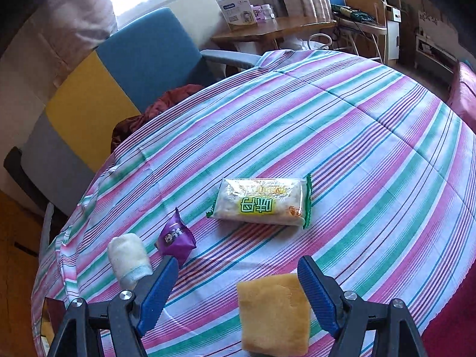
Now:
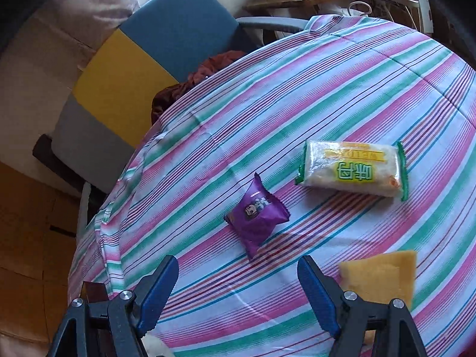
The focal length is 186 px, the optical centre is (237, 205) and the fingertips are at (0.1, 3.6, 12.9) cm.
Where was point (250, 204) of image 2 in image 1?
[168, 233]
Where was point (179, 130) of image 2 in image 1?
[129, 164]
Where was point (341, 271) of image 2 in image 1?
[239, 291]
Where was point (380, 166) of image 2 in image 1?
[282, 198]
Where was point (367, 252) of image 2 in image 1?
[269, 275]
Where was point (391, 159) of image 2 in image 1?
[295, 191]
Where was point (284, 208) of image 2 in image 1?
[192, 237]
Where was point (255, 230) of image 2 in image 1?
[176, 255]
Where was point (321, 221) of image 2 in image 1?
[229, 248]
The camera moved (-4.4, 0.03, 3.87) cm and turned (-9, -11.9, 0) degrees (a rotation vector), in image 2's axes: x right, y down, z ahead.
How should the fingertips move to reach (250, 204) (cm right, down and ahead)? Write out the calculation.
In image 1: (168, 233)
Lens distortion: too large to triangulate
Depth ≈ 16.3 cm
Right of the camera = (x − centre x) × depth ÷ focal length = (250 − 237) × 16.3 ÷ 186 = 1.1 cm
Down from the camera = (y − centre y) × depth ÷ focal length = (204 − 205) × 16.3 ÷ 186 = -0.1 cm
From the fingertips = (right, down, depth) − fingertips = (1.1, -0.1, 16.3) − (0.1, 3.6, 12.9) = (1.0, -3.7, 3.4) cm
If I closed now, would that point be between the fingertips? no
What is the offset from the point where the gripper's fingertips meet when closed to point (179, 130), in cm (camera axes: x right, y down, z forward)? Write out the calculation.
In image 1: (129, 164)
Lens distortion: too large to triangulate
Depth ≈ 29.8 cm
Right of the camera ≈ -10.2 cm
Down from the camera ≈ -13.2 cm
From the fingertips = (right, down, depth) − fingertips = (-10.2, -13.2, 29.8) − (0.1, 3.6, 12.9) = (-10.3, -16.8, 16.9) cm
If I closed now, would that point be between the fingertips? no
